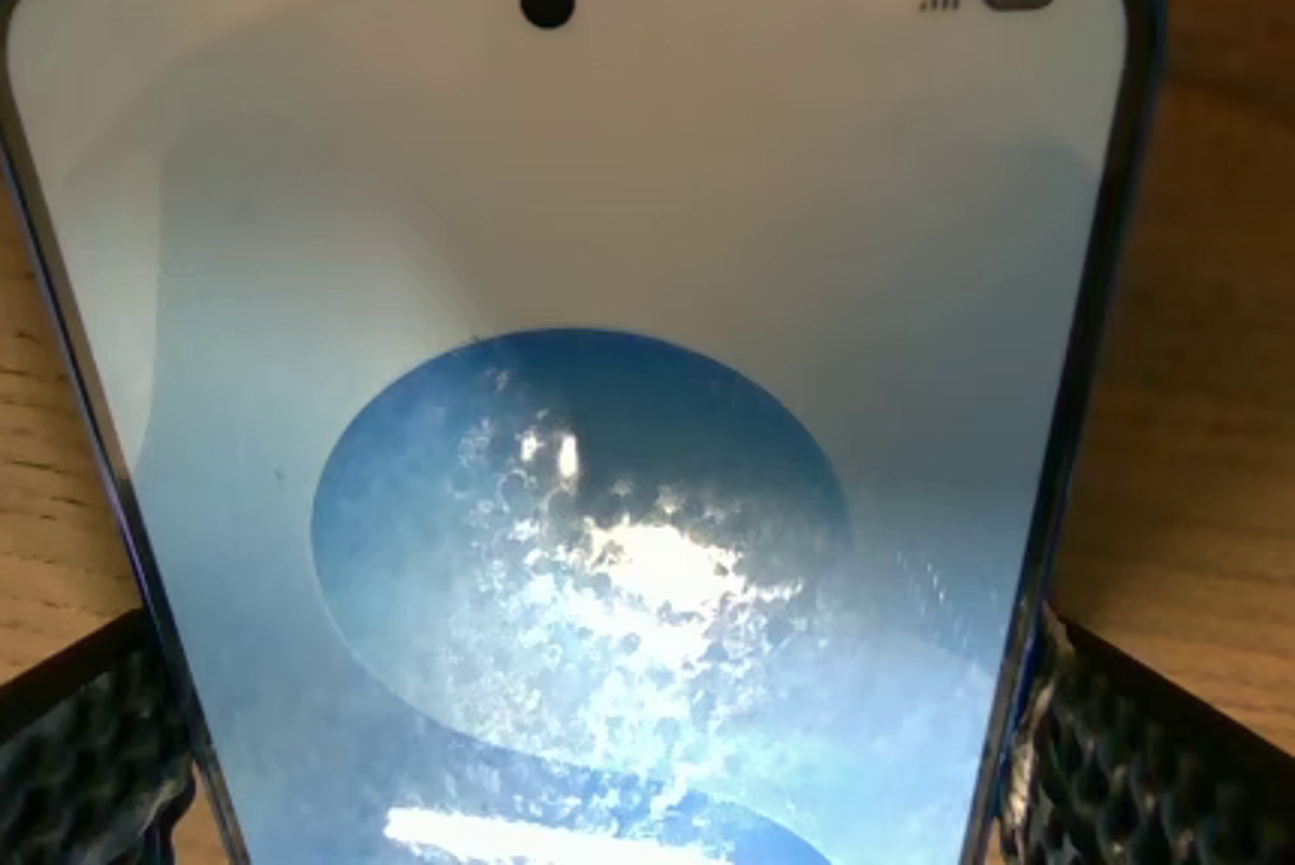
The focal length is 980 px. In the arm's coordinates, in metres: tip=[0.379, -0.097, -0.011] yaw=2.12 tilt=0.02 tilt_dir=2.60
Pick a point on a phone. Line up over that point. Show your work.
Phone: pixel (573, 218)
Spot straight below the gripper: (589, 669)
Offset right in the picture ~ -0.002 m
Offset up in the picture ~ 0.049 m
Picture right, in the arm's axes = (cos(yaw), sin(yaw)) = (cos(2.12), sin(2.12)) = (-0.522, 0.853)
Picture up, in the arm's axes = (-sin(yaw), cos(yaw)) = (-0.853, -0.522)
Move = offset right * picture right + offset up * picture up = -0.002 * (-0.522, 0.853) + 0.049 * (-0.853, -0.522) = (-0.041, -0.027) m
Goal = tip + move = (0.379, -0.097) + (-0.041, -0.027) = (0.338, -0.124) m
Length of the move = sqrt((-0.041)**2 + (-0.027)**2) = 0.049 m
Lined up before moving (within 0.02 m)? 0.049 >= 0.02, so no
